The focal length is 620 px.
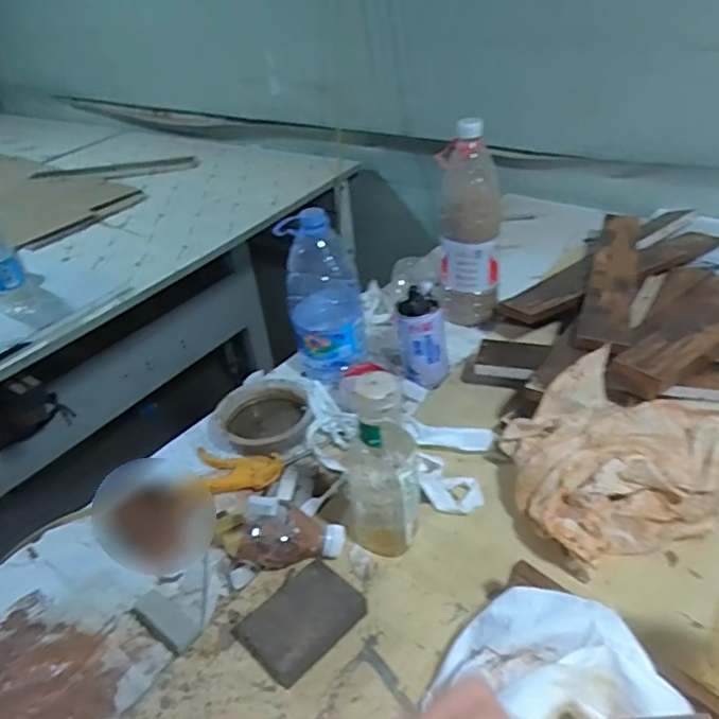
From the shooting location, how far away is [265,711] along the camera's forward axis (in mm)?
539

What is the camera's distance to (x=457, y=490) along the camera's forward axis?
0.702 m

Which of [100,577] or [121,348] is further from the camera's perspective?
[121,348]

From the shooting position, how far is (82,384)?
66.87 inches

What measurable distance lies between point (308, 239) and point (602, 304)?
40.6cm

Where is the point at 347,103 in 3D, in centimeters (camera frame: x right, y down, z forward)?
(-2.9, -60.4, 146.0)

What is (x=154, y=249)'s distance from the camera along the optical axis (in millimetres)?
1341

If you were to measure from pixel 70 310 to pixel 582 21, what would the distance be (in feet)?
3.842

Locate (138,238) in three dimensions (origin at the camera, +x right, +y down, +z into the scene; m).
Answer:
(-0.497, -0.273, 1.392)

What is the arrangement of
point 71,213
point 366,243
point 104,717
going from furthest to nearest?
point 366,243 → point 71,213 → point 104,717

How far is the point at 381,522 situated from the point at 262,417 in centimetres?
30.3

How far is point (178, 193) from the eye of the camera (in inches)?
63.01

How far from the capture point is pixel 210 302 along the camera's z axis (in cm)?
187.4

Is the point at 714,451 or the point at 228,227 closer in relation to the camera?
the point at 714,451

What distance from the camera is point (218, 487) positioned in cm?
77.1

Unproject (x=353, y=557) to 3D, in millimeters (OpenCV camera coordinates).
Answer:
(-6, 209, 654)

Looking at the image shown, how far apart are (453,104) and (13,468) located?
147.0 cm

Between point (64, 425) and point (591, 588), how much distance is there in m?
1.527

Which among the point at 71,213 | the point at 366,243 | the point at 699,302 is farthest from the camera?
the point at 366,243

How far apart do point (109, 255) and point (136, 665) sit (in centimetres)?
99.7

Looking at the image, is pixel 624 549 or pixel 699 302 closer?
pixel 624 549

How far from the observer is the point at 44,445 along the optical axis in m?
1.696

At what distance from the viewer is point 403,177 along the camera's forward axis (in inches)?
62.61
